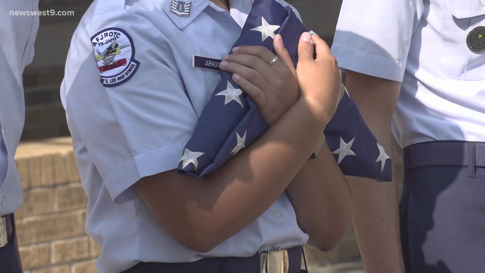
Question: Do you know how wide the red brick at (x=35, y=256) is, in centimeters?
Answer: I'd estimate 9.3 centimeters.

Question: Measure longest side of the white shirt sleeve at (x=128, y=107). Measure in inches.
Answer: Somewhere around 11.1 inches.

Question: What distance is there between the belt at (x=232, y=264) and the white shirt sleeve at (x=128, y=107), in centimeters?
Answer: About 29.7 centimeters.

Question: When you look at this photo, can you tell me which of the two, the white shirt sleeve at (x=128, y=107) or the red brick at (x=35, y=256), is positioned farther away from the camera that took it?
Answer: The red brick is farther.

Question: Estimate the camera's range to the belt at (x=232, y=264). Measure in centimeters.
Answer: Its depth is about 151.3 centimeters.

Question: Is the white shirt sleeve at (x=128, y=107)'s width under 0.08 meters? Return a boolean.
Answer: false

